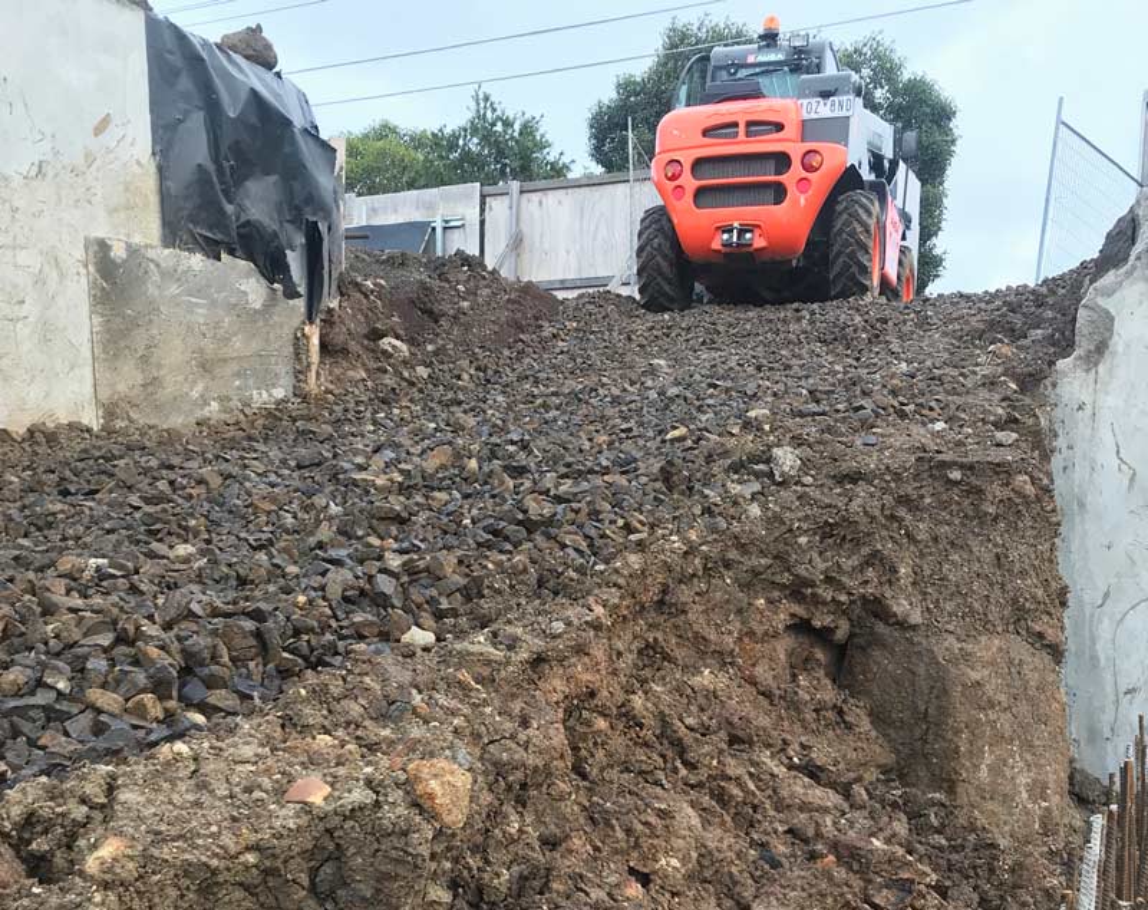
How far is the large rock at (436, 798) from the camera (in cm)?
199.1
